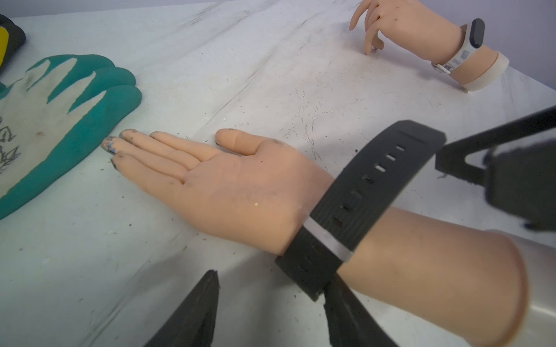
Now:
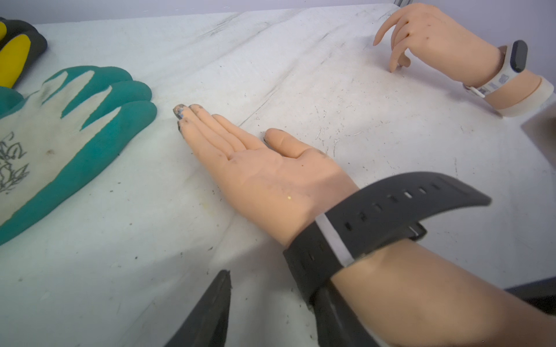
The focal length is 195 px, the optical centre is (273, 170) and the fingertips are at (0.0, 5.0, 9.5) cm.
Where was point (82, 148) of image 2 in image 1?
[71, 130]
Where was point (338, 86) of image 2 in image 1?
[316, 69]
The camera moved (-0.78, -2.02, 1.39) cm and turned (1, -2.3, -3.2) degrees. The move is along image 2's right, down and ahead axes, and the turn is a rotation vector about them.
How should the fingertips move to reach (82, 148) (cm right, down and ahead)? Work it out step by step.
In image 1: (71, 130)
Lens distortion: small
Corrected for the turn = (71, 130) rotated by (-1, 2.3, 3.2) degrees = (90, 125)
Parallax in y = 125 - 148 = -23 px
Pixels from centre = 125 - 170 = -45 px
Depth = (focal length * move down - pixels from centre * move ahead) / parallax = (195 * (-2.02) - (-45) * 1.39) / (-23) = (-393.9 - (-62.55)) / (-23) = -331.35 / (-23) = 14.4 cm
Right of the camera = (x - centre x) * depth / focal length = (82 - 273) * 14.4 / 195 = -14.1 cm
Down from the camera = (y - centre y) * depth / focal length = (148 - 170) * 14.4 / 195 = -1.6 cm
Offset = (right, down, depth) - fingertips = (-14.1, -1.6, 14.4) - (0.0, 5.0, 9.5) = (-14.1, -6.6, 4.9) cm
Between the fingers? no
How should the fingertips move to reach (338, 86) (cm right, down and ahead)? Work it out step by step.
In image 1: (316, 69)
Lens distortion: small, but non-square pixels can throw off triangulation
Depth by eye: about 26.4 cm
Right of the camera: about 8.8 cm
Down from the camera: about -10.7 cm
Offset = (right, down, depth) - fingertips = (8.8, -10.7, 26.4) - (0.0, 5.0, 9.5) = (8.8, -15.7, 16.9) cm
Between the fingers? no
